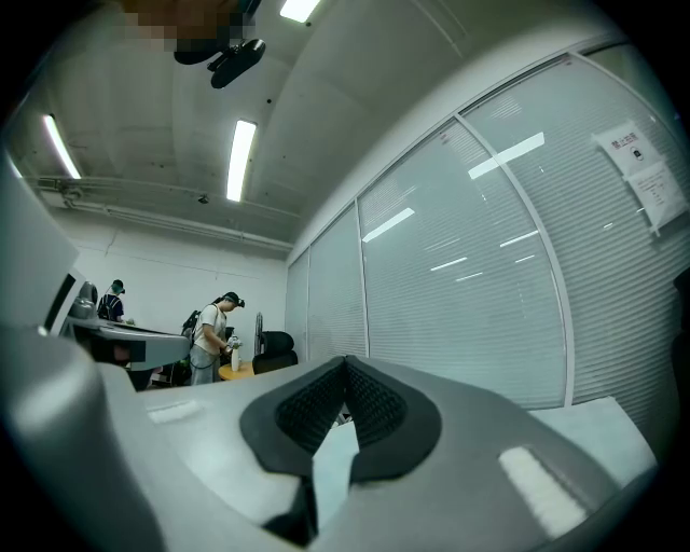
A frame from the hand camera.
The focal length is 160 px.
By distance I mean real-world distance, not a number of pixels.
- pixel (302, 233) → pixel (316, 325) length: 175.5 centimetres
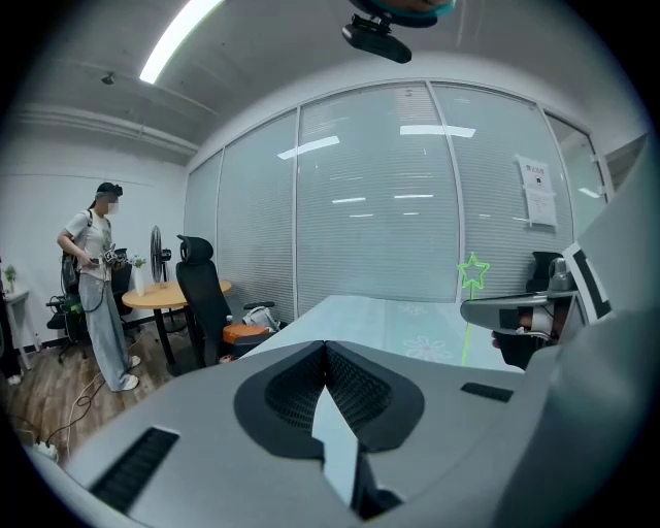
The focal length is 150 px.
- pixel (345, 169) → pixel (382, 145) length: 30.0 centimetres
